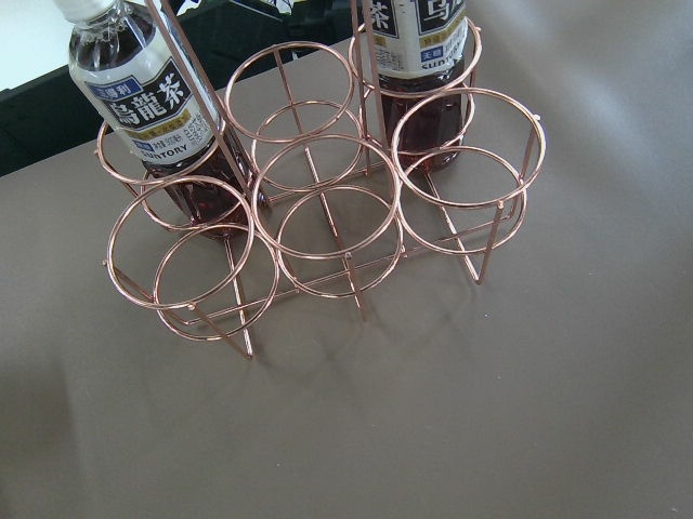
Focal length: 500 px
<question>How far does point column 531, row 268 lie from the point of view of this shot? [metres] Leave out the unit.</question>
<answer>0.376</answer>
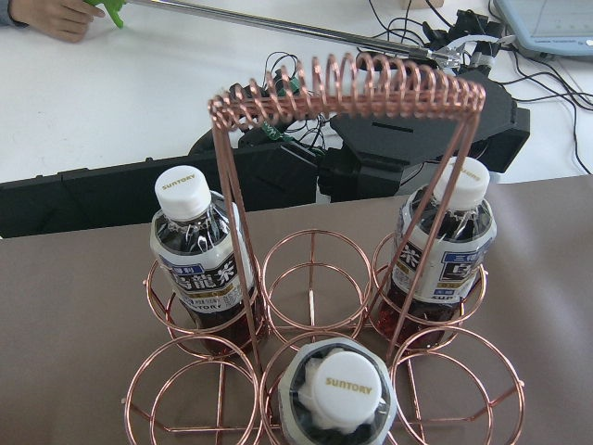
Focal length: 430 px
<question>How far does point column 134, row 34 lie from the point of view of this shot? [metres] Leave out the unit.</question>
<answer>0.888</answer>
